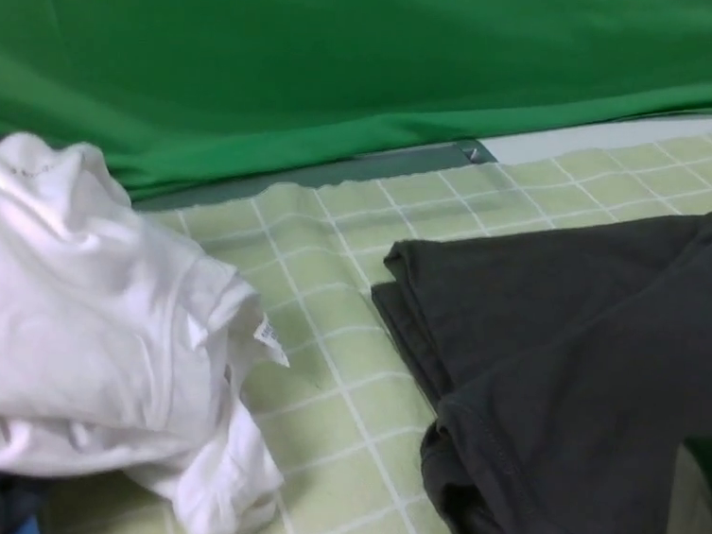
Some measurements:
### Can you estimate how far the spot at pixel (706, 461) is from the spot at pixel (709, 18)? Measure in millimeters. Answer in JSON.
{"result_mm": 697}

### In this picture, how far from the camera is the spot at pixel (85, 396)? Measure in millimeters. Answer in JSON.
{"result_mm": 342}

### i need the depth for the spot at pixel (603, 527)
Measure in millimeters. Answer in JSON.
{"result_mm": 332}

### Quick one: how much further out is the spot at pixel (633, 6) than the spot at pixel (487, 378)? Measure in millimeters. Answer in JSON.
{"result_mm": 280}

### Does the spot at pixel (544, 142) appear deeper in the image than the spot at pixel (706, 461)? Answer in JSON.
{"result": true}

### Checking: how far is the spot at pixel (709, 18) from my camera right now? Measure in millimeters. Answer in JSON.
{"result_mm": 708}

